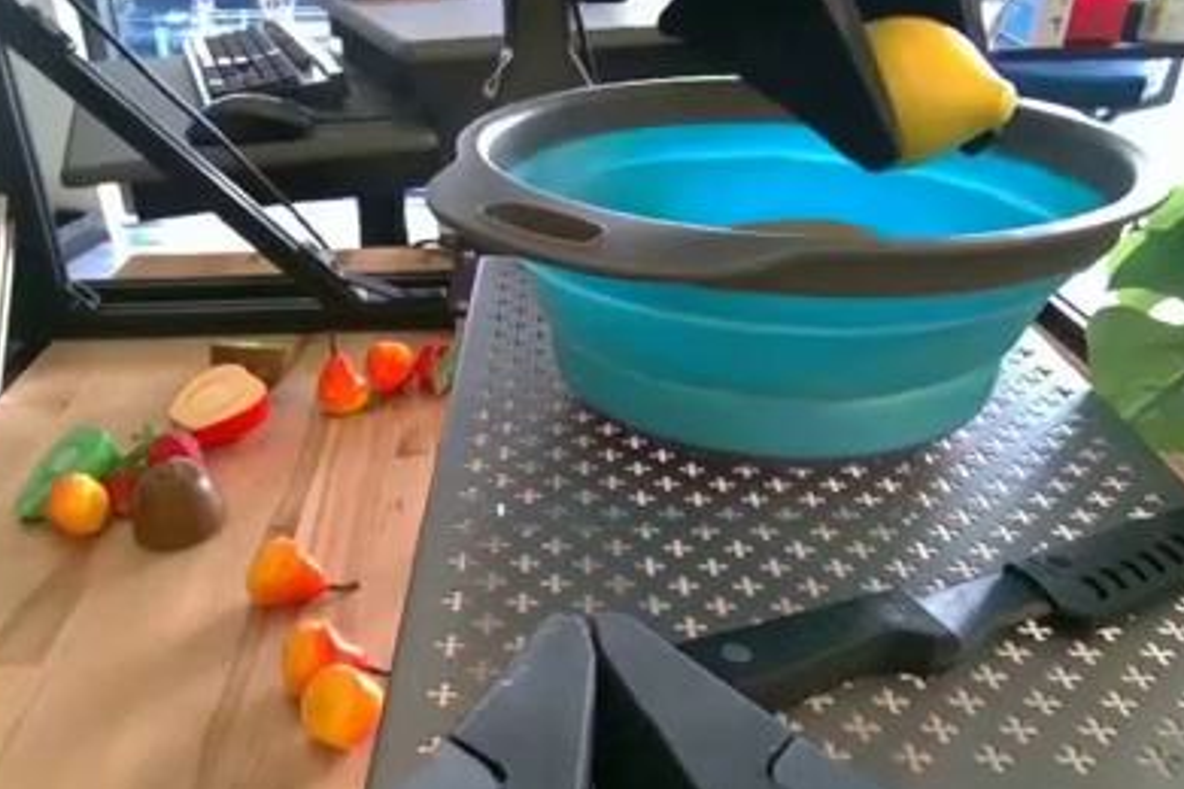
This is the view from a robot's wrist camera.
Operator: Using pixel coordinates with the origin at the top-left corner, does the yellow fruit at pixel (951, 98) have a smaller x value than the small orange fruit at pixel (344, 696)?
[1] no [2] yes
Robot: 1
Operator: Is it untrue that the yellow fruit at pixel (951, 98) is not right of the small orange fruit at pixel (344, 696)?
[1] no [2] yes
Robot: 2
Operator: Panning which way, left or right, would carry the brown fruit at pixel (180, 508) out of view before it ever reaches the centre?
[1] right [2] left
Robot: 1
